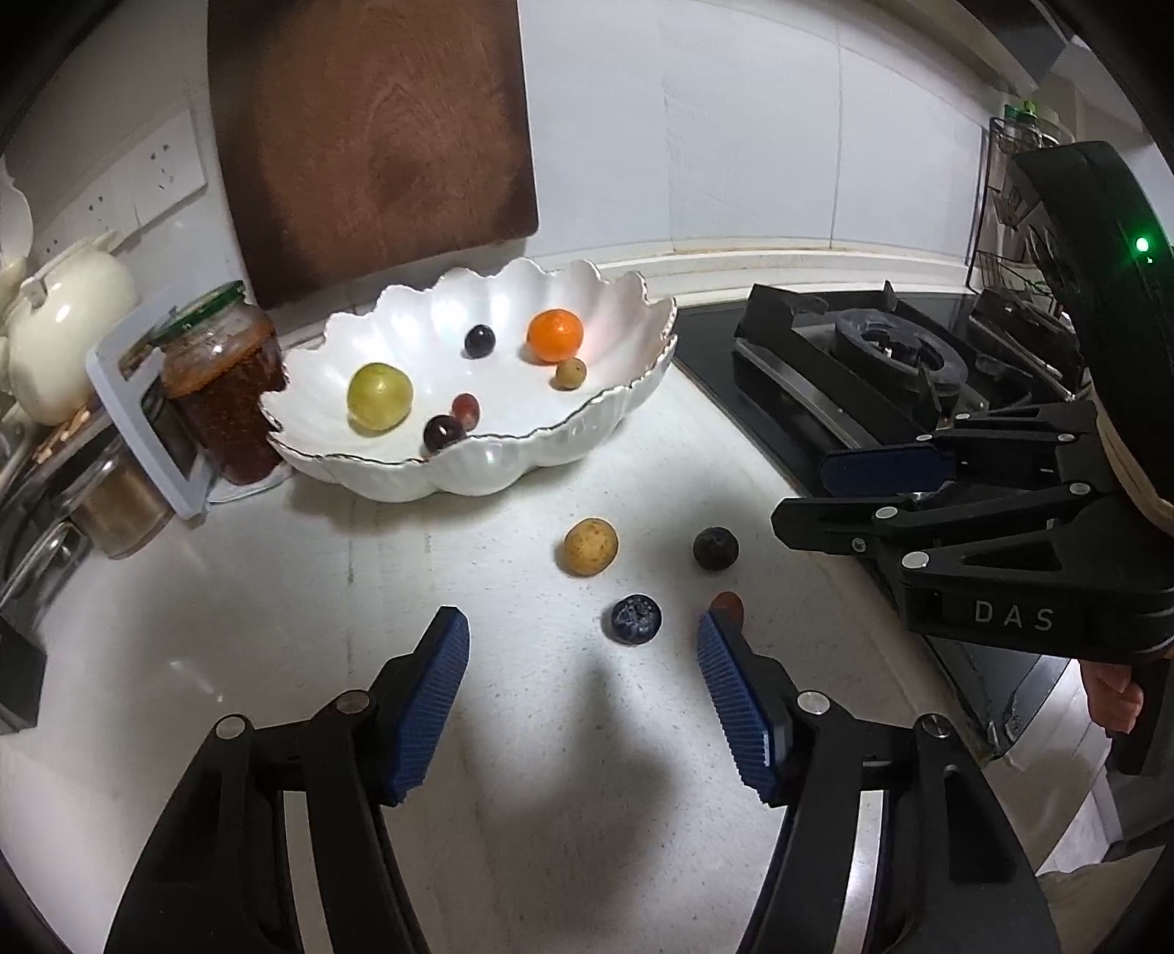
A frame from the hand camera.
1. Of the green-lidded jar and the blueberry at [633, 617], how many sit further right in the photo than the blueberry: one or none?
none
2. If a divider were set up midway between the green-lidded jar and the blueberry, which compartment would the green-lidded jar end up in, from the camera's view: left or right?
left
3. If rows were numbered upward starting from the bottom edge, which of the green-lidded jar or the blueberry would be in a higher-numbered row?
the green-lidded jar
